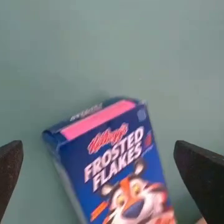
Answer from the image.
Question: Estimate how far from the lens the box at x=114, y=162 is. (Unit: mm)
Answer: 137

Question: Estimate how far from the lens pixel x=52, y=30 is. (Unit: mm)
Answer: 146

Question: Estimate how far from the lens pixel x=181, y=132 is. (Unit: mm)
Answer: 240

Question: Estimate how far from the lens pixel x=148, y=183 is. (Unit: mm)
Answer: 158

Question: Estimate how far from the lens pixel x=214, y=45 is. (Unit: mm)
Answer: 250

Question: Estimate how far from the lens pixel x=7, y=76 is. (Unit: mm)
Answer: 133

